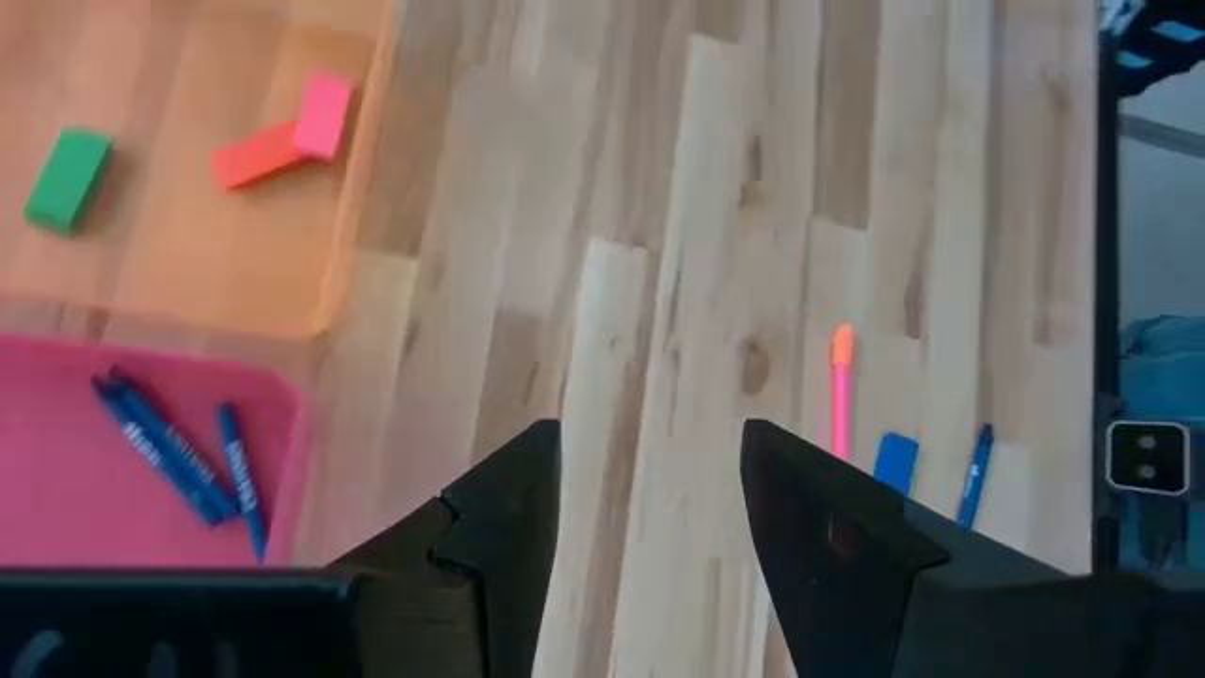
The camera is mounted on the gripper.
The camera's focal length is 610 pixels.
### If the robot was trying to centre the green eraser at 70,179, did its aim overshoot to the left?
no

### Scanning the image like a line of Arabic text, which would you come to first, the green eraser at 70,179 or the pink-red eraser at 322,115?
the pink-red eraser

